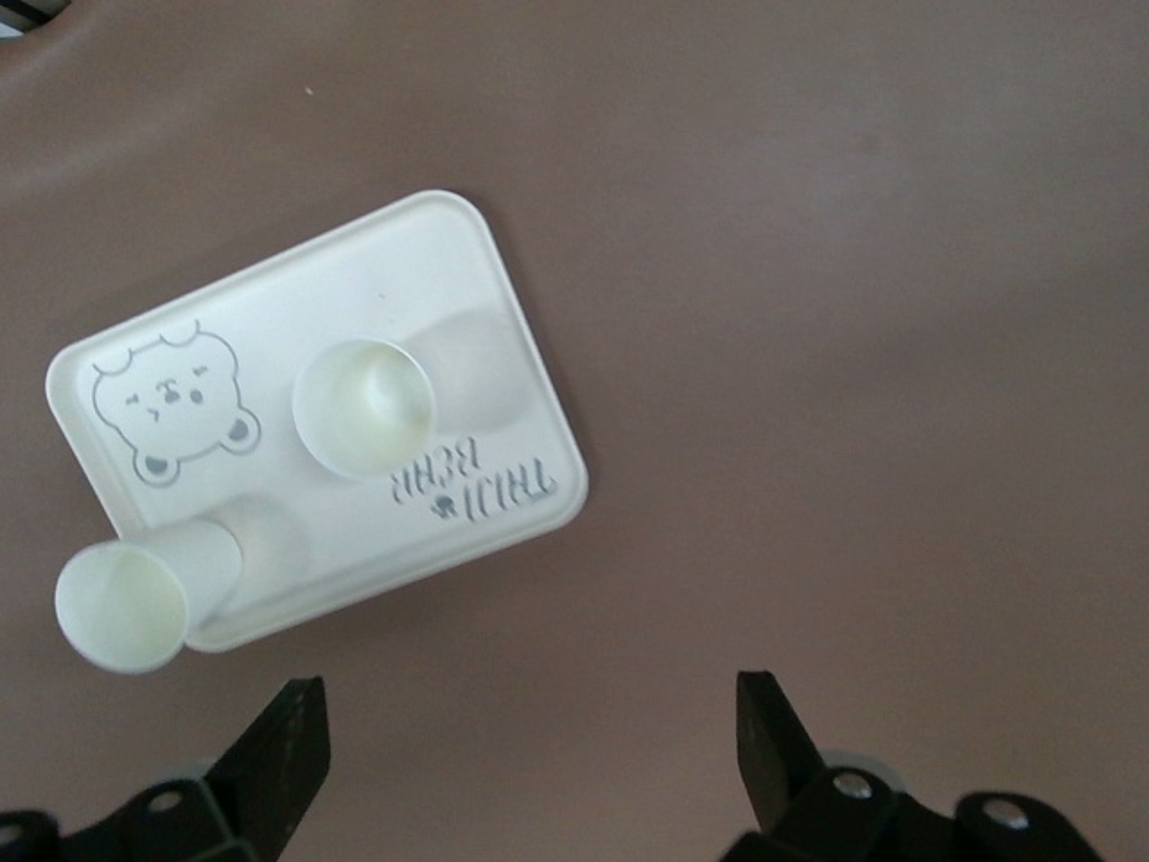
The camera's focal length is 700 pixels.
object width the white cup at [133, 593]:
0.072 meters
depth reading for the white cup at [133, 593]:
0.381 meters
